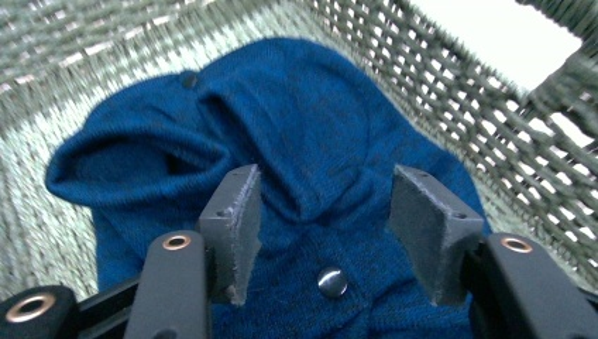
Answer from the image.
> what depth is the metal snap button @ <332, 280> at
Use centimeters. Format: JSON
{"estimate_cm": 12}
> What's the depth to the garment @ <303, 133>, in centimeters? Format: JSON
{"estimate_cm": 17}
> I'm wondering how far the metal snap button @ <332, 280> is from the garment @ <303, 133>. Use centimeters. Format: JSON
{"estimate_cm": 8}
